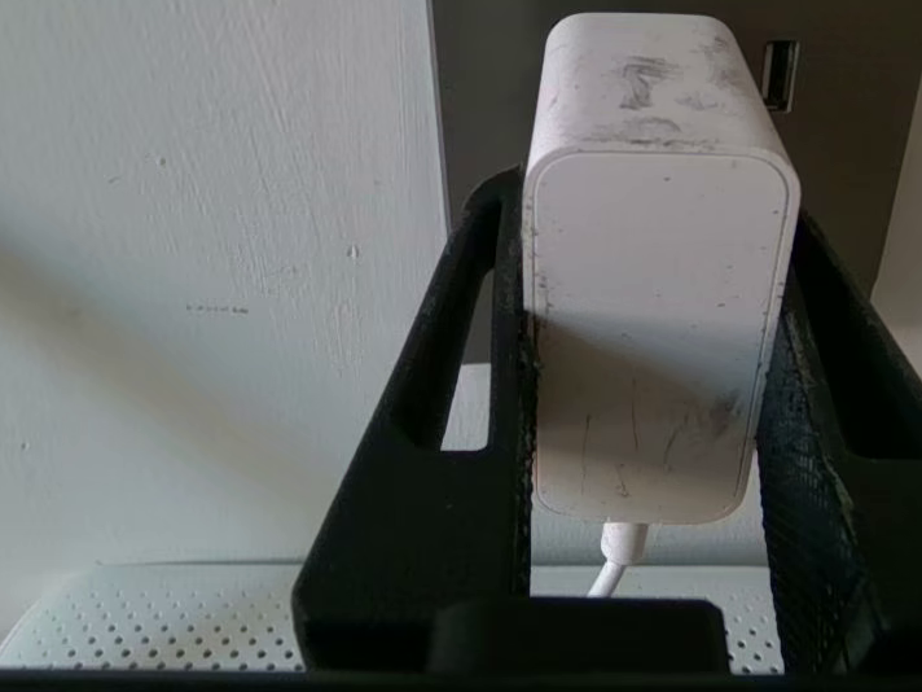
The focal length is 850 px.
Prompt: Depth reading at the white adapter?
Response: 3.5in

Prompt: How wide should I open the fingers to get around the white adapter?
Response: 1.1in

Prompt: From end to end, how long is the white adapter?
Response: 2.8in

